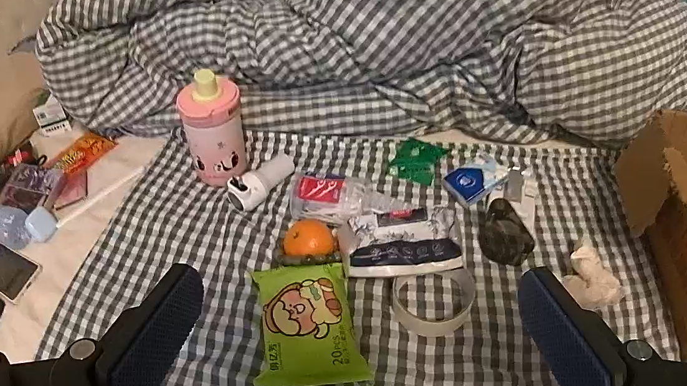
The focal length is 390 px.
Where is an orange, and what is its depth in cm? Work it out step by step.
Position in the image: (306, 237)
Endpoints: (284, 238), (333, 236)
Span in pixels = sqrt((333 - 284)^2 + (238 - 236)^2) = 49 px
Actual span: about 5.4 cm
Distance = focal length * actual span / span in pixels = 390 * 5.4 / 49 = 43.0 cm
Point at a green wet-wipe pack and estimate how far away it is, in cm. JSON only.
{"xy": [310, 347], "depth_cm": 30.9}
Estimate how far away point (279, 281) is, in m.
0.361
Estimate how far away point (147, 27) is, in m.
0.534
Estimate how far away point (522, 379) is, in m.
0.299
